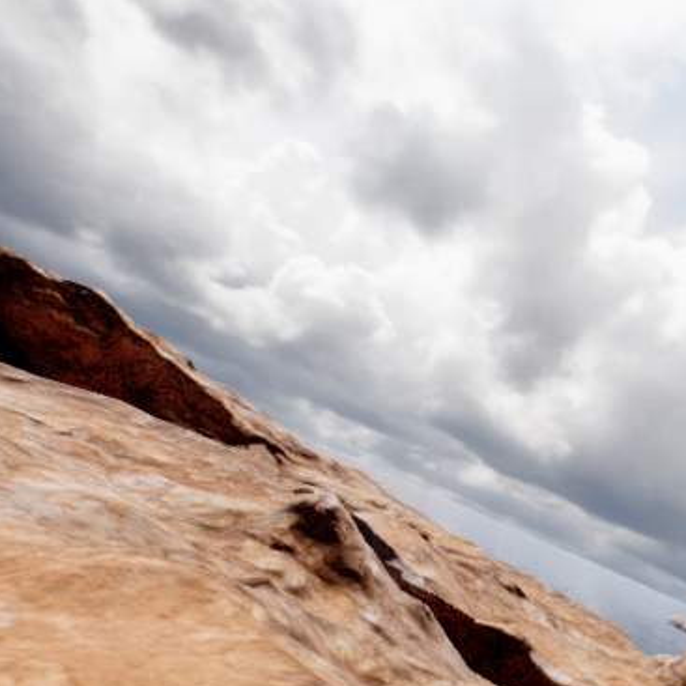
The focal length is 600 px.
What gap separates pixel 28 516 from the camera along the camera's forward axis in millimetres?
13958

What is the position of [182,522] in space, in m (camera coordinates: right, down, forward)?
(-5.82, 6.86, 22.47)

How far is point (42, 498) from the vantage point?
15166mm

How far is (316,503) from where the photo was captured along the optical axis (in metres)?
24.5

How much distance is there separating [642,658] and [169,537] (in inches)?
2183

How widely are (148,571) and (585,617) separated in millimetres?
61165

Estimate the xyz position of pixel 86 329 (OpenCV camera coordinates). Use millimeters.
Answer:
(-19109, -244, 50231)

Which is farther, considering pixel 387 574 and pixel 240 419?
pixel 240 419

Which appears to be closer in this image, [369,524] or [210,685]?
[210,685]

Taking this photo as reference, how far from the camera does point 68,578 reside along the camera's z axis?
947 cm

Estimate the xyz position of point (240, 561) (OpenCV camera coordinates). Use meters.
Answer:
(-3.31, 7.34, 19.45)

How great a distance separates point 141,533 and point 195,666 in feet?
28.6

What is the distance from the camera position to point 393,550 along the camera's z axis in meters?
31.1

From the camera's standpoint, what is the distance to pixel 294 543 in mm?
22559

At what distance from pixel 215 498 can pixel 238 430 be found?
2698 cm

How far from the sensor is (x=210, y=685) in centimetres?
733

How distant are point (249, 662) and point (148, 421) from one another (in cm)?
2849

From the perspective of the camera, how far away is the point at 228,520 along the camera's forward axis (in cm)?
2353

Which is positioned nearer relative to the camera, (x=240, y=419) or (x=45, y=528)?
(x=45, y=528)

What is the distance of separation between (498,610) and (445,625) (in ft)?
32.5

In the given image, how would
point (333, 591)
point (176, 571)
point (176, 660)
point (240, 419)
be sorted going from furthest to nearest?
point (240, 419) → point (333, 591) → point (176, 571) → point (176, 660)

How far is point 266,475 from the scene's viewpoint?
109 feet

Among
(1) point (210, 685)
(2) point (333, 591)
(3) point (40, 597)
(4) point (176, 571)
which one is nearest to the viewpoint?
(1) point (210, 685)
